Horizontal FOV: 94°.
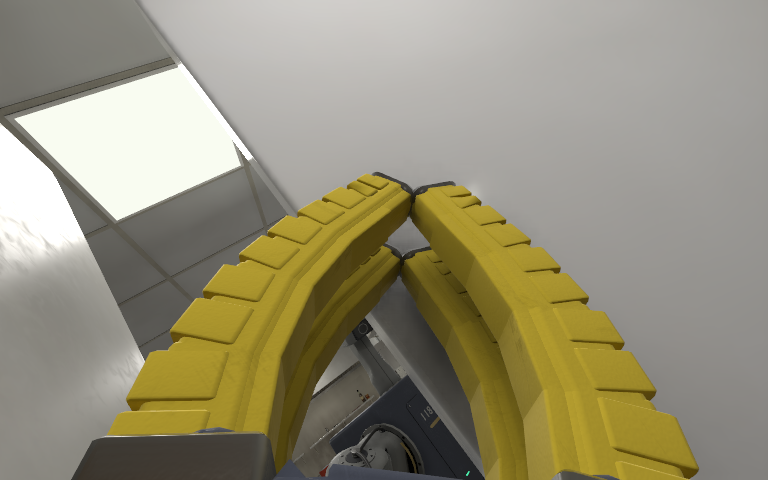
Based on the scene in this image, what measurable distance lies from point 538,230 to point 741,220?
0.282ft

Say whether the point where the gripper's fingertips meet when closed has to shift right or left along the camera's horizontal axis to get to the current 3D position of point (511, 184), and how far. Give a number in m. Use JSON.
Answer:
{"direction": "right", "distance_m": 0.052}

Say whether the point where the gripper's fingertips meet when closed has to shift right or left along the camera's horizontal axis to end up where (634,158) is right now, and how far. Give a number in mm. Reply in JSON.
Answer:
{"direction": "right", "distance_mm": 109}

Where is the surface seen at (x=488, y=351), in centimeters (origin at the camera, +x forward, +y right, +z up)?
(11.1, 3.2, -3.4)

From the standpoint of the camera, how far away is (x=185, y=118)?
136.4cm

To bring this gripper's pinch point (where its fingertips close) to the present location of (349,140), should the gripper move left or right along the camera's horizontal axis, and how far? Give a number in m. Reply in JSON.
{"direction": "left", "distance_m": 0.027}

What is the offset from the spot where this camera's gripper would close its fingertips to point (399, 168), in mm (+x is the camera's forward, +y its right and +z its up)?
(33, -1, 32)

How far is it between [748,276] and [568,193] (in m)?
0.077

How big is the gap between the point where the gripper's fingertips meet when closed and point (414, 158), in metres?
0.051

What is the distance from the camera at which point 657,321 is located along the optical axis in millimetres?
146

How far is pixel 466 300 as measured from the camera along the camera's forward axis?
12.7cm

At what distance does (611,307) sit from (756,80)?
0.486 ft

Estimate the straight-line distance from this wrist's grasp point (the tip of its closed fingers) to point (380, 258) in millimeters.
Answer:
16

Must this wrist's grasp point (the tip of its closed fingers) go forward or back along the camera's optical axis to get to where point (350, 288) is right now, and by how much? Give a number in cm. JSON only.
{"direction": "back", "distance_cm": 1.9}

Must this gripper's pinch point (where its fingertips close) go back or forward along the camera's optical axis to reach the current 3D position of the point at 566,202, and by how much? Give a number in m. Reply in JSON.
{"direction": "forward", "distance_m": 0.019}

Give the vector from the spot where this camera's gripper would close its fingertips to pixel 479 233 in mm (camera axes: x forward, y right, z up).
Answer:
(-38, 20, -2)

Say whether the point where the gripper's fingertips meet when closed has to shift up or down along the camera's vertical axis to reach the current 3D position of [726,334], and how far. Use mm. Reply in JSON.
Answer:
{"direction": "down", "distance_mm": 41}

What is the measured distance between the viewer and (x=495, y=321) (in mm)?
93

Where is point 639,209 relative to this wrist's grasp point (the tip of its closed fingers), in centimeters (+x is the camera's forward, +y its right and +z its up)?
(1.5, 10.6, 1.0)

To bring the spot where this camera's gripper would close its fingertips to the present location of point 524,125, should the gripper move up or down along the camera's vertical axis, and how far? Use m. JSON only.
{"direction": "up", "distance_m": 0.053}
